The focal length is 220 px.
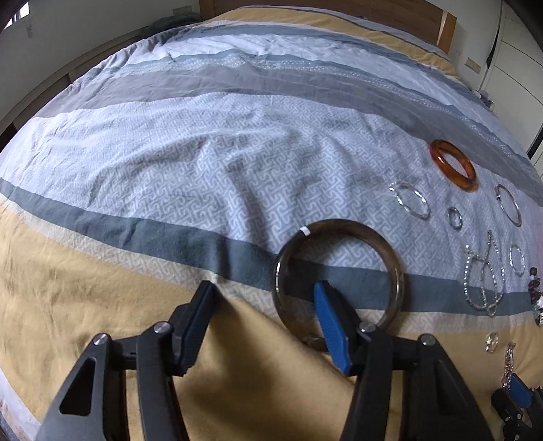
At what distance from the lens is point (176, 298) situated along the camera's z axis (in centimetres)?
10.5

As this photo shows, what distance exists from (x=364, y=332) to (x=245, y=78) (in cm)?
32.3

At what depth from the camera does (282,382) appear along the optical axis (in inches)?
3.25

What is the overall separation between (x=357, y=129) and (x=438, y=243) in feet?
0.436

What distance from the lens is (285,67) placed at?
30.7 centimetres

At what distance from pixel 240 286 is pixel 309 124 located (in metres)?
0.159

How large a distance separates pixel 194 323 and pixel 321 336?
6.2 cm

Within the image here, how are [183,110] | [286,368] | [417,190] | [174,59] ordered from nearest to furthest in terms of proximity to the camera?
[286,368] < [417,190] < [183,110] < [174,59]

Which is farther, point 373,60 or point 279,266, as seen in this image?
point 373,60

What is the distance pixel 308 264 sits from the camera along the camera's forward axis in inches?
4.66

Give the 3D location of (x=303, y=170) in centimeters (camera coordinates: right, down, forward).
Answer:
(2.3, -3.6, 15.5)

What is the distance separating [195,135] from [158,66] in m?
0.370

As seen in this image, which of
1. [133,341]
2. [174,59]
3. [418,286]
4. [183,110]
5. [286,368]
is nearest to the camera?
[133,341]

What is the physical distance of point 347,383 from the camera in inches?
3.16

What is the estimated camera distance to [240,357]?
0.089 meters

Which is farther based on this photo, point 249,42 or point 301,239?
point 249,42

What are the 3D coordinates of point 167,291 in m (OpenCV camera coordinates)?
(-0.057, 0.039, 0.107)

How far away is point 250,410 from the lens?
0.074 metres

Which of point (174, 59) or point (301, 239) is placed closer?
point (301, 239)

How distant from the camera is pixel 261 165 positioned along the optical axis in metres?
0.156

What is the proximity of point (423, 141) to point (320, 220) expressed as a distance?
19.7 cm

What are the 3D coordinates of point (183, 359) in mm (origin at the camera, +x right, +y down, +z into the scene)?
(-30, 48, 60)

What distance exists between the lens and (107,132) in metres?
0.194
